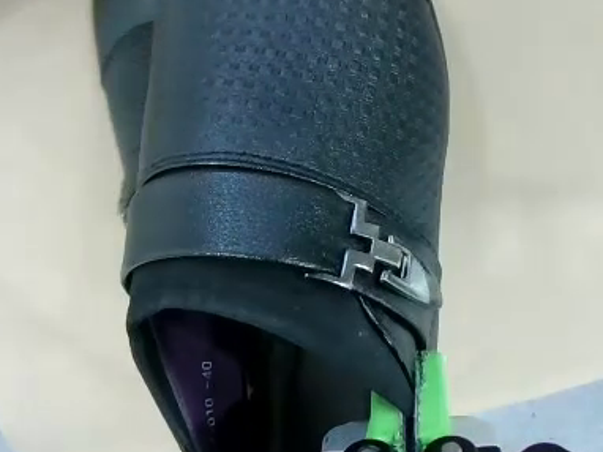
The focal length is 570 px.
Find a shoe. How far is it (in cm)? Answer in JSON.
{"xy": [283, 267], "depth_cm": 11.4}
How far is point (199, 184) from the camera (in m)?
0.117
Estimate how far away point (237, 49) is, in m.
0.128
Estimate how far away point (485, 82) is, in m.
0.329
